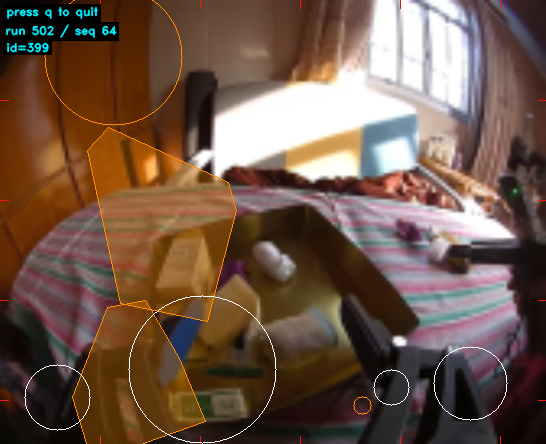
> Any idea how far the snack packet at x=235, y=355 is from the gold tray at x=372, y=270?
7.7 inches
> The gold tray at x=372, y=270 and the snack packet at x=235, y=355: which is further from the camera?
the gold tray
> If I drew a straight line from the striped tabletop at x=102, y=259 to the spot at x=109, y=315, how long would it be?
6.3 inches
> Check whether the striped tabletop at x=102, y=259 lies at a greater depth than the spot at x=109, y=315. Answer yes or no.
yes
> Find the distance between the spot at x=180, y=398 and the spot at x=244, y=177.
21.8 inches
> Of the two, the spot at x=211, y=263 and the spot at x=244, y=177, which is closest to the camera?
the spot at x=211, y=263
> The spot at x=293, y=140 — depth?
36.7 inches
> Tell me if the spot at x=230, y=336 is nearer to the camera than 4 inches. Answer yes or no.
no
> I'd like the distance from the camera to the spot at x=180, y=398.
5.4 inches
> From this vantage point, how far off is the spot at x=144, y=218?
17.5 inches
